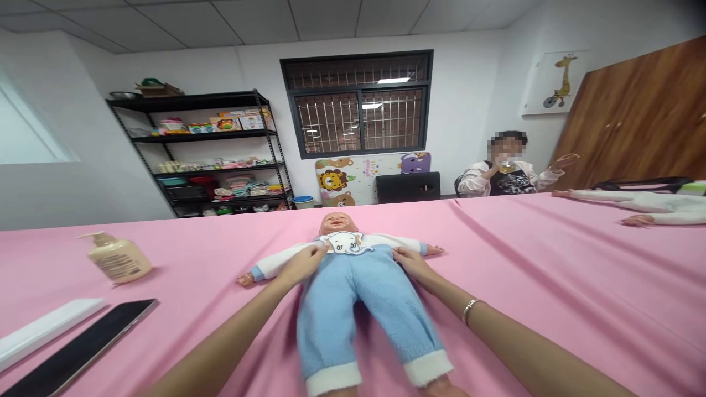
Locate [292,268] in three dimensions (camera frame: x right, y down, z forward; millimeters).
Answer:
(-108, 165, 308)

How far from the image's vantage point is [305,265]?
1.021 ft

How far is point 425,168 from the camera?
8.981 ft

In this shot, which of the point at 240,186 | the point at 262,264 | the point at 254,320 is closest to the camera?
the point at 254,320

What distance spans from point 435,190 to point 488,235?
7.314ft

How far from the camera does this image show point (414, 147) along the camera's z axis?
254.2cm

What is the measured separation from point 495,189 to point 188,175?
3289 mm

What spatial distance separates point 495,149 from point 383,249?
1.34 m

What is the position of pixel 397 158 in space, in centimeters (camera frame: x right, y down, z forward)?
(60.2, -73.1, 247.1)

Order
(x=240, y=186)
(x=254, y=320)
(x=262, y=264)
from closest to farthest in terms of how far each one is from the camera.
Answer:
(x=254, y=320) → (x=262, y=264) → (x=240, y=186)

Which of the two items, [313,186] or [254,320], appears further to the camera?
[313,186]

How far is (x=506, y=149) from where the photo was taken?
1.23 metres

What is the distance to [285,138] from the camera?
2297mm

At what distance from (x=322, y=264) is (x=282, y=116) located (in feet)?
7.86

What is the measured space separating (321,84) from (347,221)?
8.228ft

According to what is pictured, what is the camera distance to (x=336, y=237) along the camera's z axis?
434 mm

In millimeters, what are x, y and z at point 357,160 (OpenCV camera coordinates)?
(52, -653, 2291)

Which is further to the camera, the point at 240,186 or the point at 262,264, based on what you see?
the point at 240,186

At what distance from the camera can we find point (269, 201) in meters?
2.30

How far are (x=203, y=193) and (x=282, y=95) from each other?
1.93m

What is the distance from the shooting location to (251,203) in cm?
235.1

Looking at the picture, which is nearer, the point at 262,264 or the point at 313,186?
the point at 262,264

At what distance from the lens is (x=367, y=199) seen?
2.55 meters
